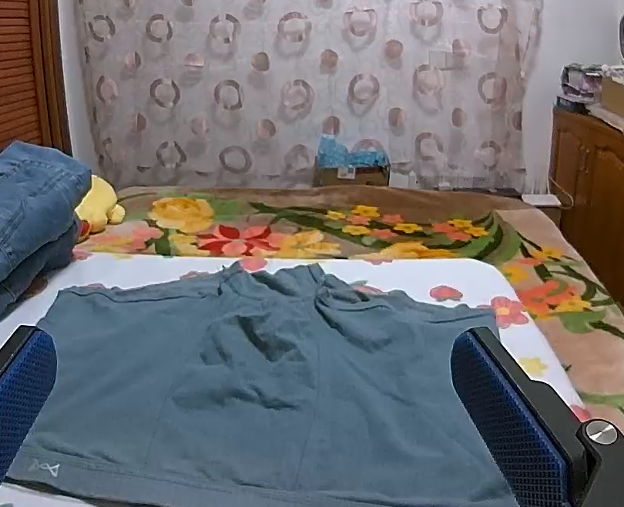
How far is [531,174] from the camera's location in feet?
7.066

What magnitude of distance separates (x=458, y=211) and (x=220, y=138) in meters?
1.233

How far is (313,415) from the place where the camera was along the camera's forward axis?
30.1 cm

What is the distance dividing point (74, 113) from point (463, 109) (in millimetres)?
1872

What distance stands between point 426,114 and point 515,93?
432 millimetres

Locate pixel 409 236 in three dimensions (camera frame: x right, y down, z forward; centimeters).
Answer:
(25.3, -4.2, 127.9)

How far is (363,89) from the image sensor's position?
210.8cm

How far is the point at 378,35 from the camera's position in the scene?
201.8 cm

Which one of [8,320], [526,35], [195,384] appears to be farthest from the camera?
[526,35]

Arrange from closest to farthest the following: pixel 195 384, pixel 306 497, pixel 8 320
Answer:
1. pixel 306 497
2. pixel 195 384
3. pixel 8 320

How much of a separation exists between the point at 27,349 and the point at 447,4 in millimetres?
2236

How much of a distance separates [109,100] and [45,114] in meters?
0.965

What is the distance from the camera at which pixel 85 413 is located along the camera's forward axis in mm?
288

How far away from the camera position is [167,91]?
2171mm

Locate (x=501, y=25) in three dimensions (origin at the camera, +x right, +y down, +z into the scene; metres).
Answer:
(0.869, -0.968, 1.921)

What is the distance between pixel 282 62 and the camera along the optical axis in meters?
2.091

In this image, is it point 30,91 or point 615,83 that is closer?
point 30,91

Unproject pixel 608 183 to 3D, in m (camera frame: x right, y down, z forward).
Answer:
(1.135, -0.231, 1.637)

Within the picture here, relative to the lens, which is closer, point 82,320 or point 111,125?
point 82,320

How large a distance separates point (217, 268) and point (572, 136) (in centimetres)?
191.0

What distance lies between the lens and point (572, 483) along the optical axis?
0.224 feet

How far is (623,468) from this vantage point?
6.3 centimetres

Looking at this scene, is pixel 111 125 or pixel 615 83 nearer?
pixel 615 83
